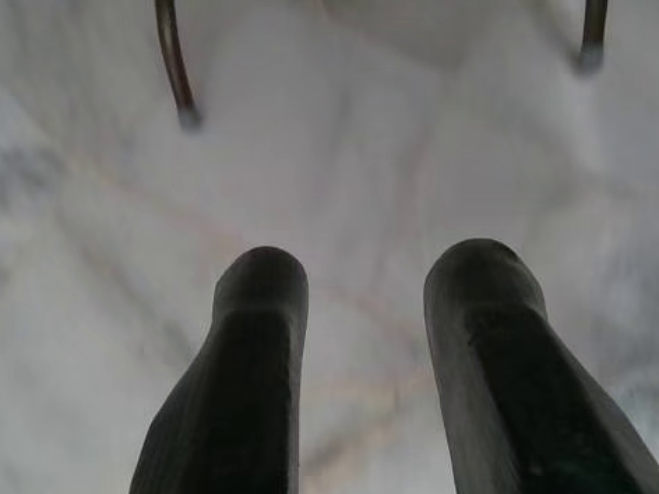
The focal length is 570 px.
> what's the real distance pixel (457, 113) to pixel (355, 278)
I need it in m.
0.21
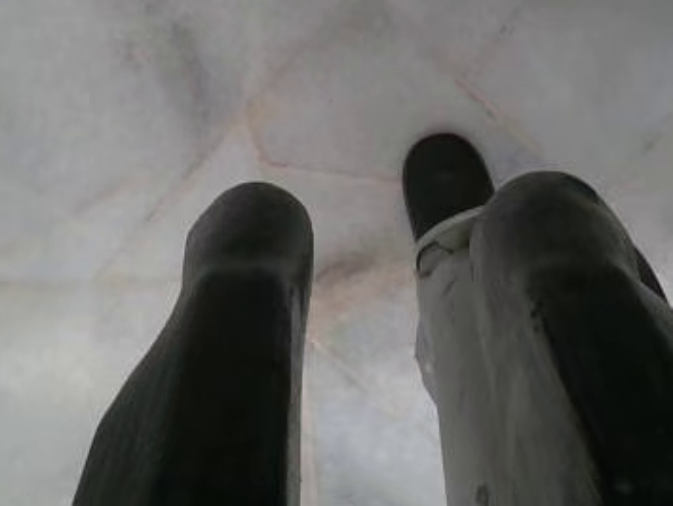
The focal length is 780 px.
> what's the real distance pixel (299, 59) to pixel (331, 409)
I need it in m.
0.28
